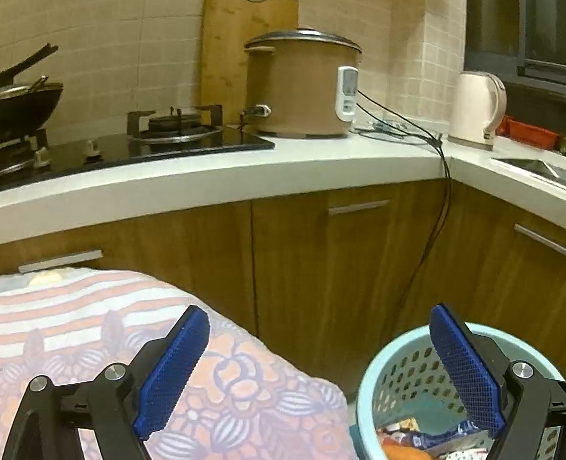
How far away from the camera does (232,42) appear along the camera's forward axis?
788mm

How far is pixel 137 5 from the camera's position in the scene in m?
0.65

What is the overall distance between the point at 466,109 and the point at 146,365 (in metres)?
0.97

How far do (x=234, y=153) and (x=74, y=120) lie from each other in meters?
0.64

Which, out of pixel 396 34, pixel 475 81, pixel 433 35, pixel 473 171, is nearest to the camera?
pixel 473 171

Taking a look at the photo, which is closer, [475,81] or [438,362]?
[438,362]

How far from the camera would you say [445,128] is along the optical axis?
3.199 ft

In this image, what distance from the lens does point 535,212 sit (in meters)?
0.41

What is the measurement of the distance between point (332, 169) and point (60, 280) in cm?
42.4

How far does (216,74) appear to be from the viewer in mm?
805

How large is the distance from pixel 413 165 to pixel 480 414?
0.55 m

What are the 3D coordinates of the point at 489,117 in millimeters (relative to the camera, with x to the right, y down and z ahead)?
(592, -332, 698)

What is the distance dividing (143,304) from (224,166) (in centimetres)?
20.6

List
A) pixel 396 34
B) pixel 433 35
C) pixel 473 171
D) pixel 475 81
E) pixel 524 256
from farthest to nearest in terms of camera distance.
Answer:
pixel 396 34 → pixel 433 35 → pixel 475 81 → pixel 473 171 → pixel 524 256

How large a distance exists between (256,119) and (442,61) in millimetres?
849

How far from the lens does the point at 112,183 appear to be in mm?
335

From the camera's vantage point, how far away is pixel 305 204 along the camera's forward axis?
48.5 centimetres

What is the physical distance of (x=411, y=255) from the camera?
66.2 centimetres

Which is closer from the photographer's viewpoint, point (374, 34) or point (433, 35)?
point (433, 35)

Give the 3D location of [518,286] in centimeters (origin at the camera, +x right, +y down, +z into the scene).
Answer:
(46.7, 11.6, 47.1)

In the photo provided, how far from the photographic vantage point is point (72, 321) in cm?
25.9

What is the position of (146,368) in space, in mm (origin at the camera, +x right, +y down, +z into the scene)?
(-41, 40, 76)

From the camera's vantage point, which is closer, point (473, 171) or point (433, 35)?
point (473, 171)
